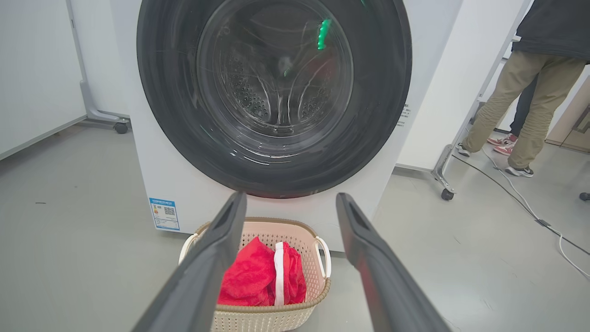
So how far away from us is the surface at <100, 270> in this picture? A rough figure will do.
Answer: 44 cm
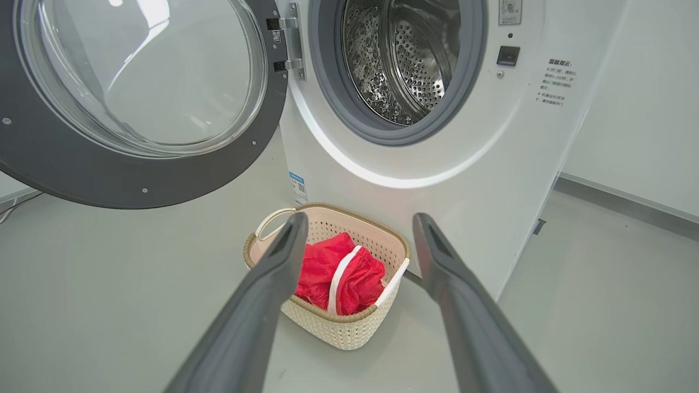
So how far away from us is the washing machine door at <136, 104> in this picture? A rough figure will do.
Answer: 37 cm
